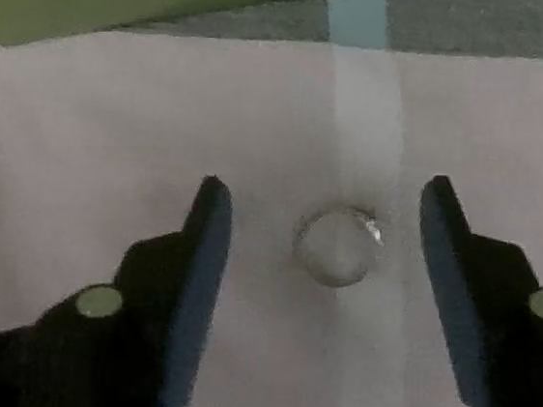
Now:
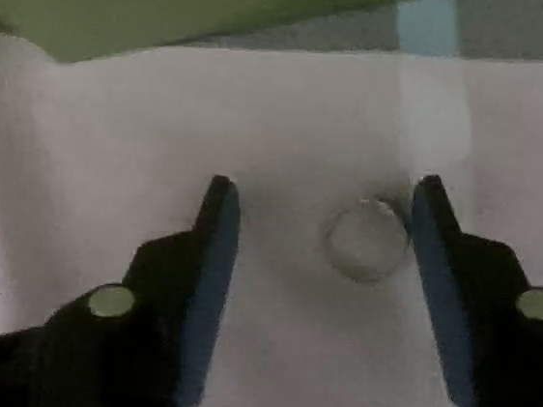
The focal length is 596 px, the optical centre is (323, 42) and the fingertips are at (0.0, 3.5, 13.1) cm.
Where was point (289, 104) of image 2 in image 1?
[227, 93]
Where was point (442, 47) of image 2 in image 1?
[373, 39]
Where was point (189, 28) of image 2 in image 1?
[129, 14]
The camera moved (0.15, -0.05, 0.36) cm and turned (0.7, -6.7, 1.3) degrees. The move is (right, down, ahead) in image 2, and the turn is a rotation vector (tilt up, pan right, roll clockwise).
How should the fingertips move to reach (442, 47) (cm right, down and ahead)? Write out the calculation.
In image 1: (373, 39)
Lens distortion: small
Corrected for the turn = (373, 39) rotated by (-0.7, 6.7, -1.3) degrees = (444, 44)
Parallax in y = 44 − 47 = -3 px, too small to triangulate
Depth by eye ≈ 14.2 cm
Right of the camera = (x − centre x) × depth ÷ focal length = (442 − 323) × 14.2 ÷ 596 = 2.8 cm
Down from the camera = (y − centre y) × depth ÷ focal length = (47 − 42) × 14.2 ÷ 596 = 0.1 cm
Offset = (right, down, depth) − fingertips = (2.8, 0.1, 14.2) − (0.0, 3.5, 13.1) = (2.8, -3.4, 1.1) cm
Would closing now pinch that exact spot? no
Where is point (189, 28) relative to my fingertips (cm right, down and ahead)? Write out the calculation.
In image 1: (129, 14)
Lens distortion: too large to triangulate
Depth by eye ≈ 13.5 cm
Right of the camera = (x − centre x) × depth ÷ focal length = (189 − 323) × 13.5 ÷ 596 = -3.0 cm
Down from the camera = (y − centre y) × depth ÷ focal length = (28 − 42) × 13.5 ÷ 596 = -0.3 cm
Offset = (right, down, depth) − fingertips = (-3.0, -0.3, 13.5) − (0.0, 3.5, 13.1) = (-3.0, -3.8, 0.4) cm
Would closing now pinch that exact spot? no
